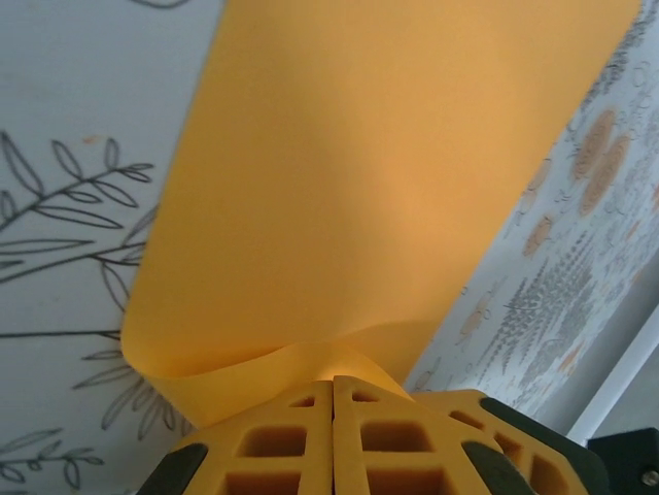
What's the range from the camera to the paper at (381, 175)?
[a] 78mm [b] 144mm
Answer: a
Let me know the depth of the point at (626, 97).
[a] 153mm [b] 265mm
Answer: a
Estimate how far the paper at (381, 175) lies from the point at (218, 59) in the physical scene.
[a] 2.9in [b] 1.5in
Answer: b
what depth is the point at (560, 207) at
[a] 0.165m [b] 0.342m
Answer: a
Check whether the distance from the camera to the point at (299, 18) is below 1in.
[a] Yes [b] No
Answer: b
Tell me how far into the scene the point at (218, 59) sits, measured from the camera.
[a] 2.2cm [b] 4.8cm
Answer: b
